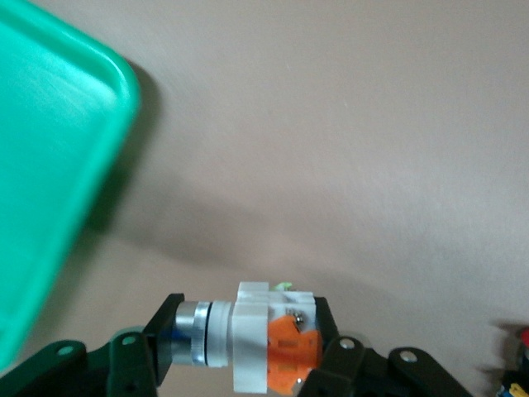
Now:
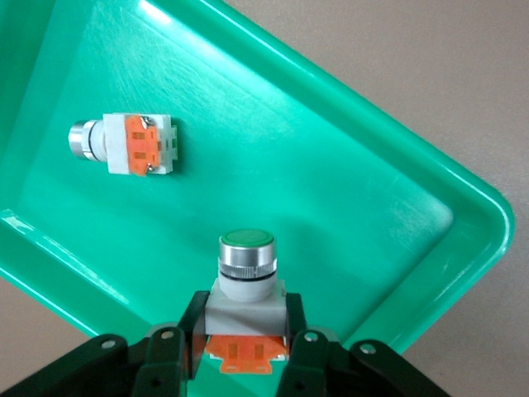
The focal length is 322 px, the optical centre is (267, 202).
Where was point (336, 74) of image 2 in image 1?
out of view
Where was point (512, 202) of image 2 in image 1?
[161, 75]
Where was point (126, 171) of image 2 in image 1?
out of view
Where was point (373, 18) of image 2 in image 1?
out of view
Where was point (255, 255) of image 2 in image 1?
out of view
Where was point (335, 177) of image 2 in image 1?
[0, 65]
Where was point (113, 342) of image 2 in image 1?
on the gripper
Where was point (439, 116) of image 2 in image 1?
out of view
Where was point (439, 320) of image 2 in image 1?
[134, 204]
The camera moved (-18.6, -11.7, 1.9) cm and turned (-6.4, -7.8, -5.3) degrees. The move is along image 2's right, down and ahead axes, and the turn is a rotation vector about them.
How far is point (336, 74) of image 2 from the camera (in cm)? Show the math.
Match in image 1: out of view, so can't triangulate
Depth ~ 19.3 cm
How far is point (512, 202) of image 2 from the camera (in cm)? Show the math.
Match in image 1: (161, 75)
Lens distortion: small
Corrected for the turn = (161, 75) rotated by (6.4, 7.8, 5.3) degrees = (217, 29)
Parallax in x = 217 - 512 = -295 px
Pixels from centre = 217 - 267 = -50 px
Depth = (focal length * move right - pixels from centre * move ahead) / parallax = (322 * (-18.6) - (-50) * 1.9) / (-295) = (-5989.2 - (-95)) / (-295) = -5894.2 / (-295) = 20.0 cm
